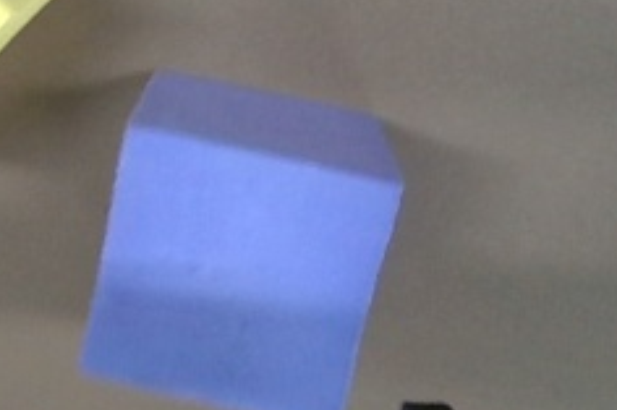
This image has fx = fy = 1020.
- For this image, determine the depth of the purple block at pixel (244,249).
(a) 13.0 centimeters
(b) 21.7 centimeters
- (b)
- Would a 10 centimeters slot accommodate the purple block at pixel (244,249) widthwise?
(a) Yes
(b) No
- (a)
